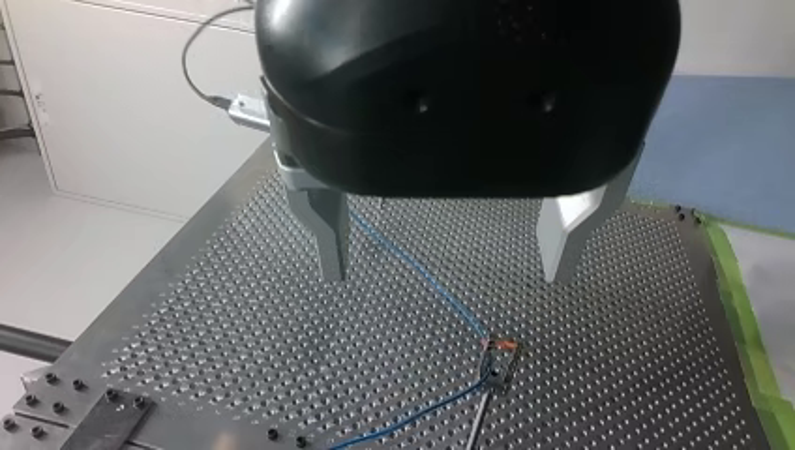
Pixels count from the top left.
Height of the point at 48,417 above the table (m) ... 0.000
